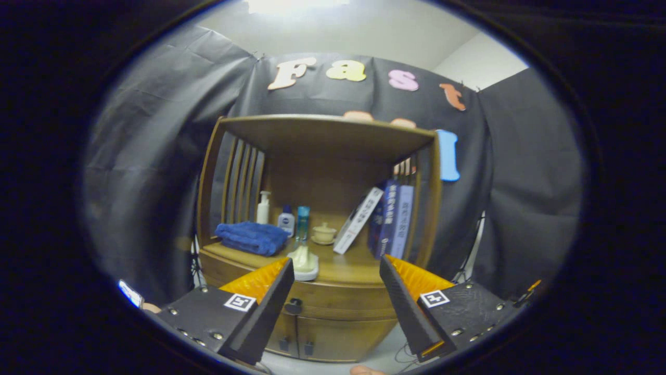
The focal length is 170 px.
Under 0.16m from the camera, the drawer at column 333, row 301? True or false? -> false
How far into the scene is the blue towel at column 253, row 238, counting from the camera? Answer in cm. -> 37.9cm
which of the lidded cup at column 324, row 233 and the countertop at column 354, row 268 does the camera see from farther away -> the lidded cup
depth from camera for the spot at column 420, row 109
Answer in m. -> 0.712m
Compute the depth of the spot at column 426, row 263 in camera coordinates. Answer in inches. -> 11.8in
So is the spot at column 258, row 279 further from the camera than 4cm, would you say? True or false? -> true
